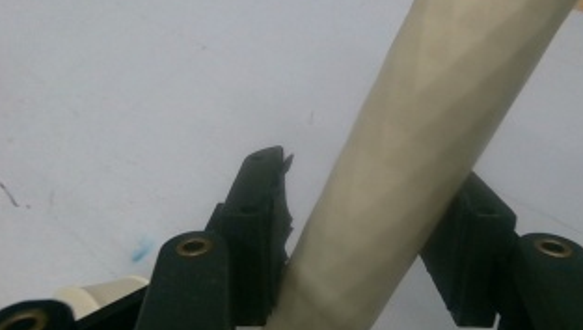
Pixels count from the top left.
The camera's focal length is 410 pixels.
Is distance camera to the point at 341,196 smaller than 10cm? Reply YES or NO.
YES.

please estimate depth for the point at 21,209
In cm, please.
21.4cm.

From this vantage point, how far off is the point at 168,261? In cm, please.
6.8cm.

Compute the norm of the vector from the point at 71,131 to the point at 250,15. In cm, please.
13.4cm.

I need to know which is nearer the camera, the point at 71,131 or the point at 321,4.
The point at 71,131.

